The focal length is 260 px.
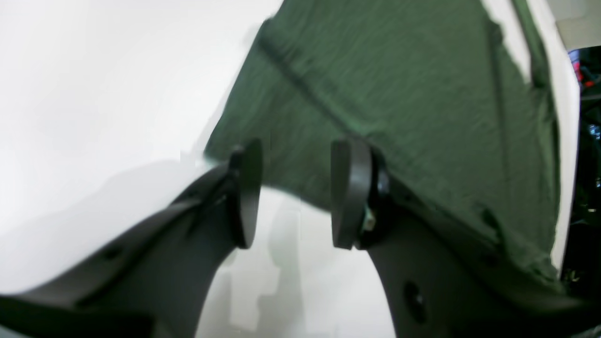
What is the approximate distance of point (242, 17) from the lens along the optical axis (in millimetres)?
179

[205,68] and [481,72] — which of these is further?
[481,72]

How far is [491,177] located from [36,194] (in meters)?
0.48

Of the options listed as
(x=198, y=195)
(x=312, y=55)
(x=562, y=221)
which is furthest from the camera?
(x=562, y=221)

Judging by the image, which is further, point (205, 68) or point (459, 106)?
point (459, 106)

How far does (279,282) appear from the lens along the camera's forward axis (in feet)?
0.64

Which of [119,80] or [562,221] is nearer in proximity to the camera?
[119,80]

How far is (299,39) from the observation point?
204 millimetres

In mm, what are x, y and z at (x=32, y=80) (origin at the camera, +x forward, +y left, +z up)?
(124, 136, 46)

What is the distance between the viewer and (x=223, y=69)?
17.3cm

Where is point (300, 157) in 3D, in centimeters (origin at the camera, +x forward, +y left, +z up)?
(20.5, 0.4, 1.1)

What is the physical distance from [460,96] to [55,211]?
405 mm

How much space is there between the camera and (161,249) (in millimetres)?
63

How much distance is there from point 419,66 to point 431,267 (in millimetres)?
277

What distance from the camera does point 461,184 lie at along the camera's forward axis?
334 mm

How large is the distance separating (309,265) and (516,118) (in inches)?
17.54

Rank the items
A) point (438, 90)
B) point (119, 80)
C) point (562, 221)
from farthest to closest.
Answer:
point (562, 221), point (438, 90), point (119, 80)

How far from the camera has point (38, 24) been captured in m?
0.12

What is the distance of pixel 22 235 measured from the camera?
12.1 cm

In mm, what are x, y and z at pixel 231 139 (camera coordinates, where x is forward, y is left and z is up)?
(176, 51, 22)

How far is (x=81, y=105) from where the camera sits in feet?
0.44

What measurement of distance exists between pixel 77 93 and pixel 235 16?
0.353 feet

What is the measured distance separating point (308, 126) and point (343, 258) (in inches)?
4.76
